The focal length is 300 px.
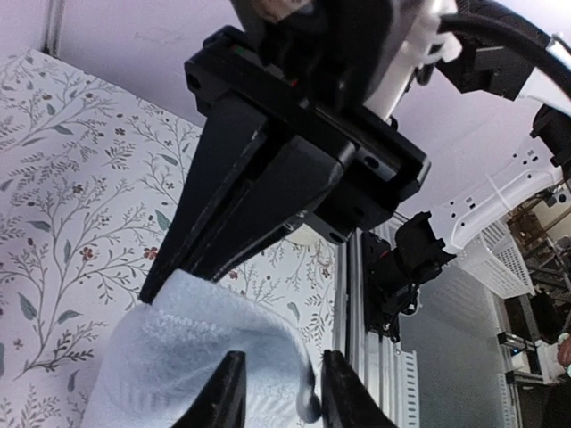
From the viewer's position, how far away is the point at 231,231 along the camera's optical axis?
9.4cm

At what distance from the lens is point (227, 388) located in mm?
70

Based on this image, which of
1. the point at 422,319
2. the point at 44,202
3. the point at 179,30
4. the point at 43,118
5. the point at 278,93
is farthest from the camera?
the point at 422,319

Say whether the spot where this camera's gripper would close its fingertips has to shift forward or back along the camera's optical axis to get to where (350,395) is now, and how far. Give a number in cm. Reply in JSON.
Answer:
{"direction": "back", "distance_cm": 2.8}

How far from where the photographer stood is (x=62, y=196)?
0.980 feet

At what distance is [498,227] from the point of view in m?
0.755

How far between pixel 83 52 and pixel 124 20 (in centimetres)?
12.8

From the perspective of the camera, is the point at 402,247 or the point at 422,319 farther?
the point at 422,319

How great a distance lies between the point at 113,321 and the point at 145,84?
0.453 metres

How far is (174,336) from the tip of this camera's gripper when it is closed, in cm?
3.9

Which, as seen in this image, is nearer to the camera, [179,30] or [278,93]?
[278,93]

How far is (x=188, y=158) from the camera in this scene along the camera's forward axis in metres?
0.446

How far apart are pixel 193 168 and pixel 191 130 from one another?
430 mm

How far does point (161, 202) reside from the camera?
374 millimetres

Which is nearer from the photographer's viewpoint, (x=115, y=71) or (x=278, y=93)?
(x=278, y=93)

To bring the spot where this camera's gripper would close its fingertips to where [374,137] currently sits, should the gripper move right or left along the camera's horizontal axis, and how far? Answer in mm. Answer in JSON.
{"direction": "right", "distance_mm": 32}

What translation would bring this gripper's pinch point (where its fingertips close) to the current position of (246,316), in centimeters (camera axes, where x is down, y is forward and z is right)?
(-1.7, 0.0, -1.2)

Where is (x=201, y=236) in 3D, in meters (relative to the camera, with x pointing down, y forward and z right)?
(0.009, 0.097, -0.027)

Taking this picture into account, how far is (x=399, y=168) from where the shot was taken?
10.2cm

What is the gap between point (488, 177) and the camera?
1.105 ft

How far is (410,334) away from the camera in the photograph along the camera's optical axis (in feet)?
1.492

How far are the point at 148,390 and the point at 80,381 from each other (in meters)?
0.175

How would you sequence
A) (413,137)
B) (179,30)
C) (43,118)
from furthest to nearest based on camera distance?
(413,137) → (179,30) → (43,118)

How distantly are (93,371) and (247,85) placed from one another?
28.0 cm

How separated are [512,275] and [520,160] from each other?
514mm

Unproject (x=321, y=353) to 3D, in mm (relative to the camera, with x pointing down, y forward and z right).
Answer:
(184, 358, 50)

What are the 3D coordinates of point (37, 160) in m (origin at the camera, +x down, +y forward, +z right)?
(-0.065, 0.302, -0.319)
